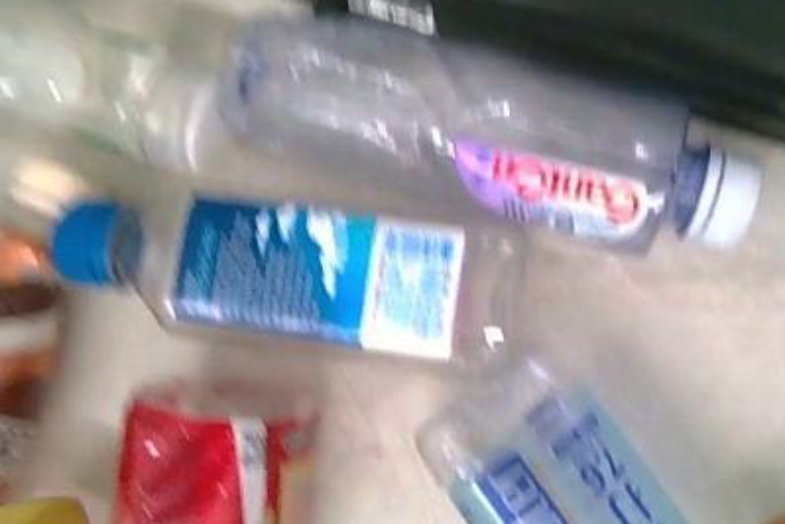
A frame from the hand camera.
the blue cap at column 93, row 237 camera distance: 26.4 cm
the blue cap at column 93, row 237 grasp width: 2.9 cm
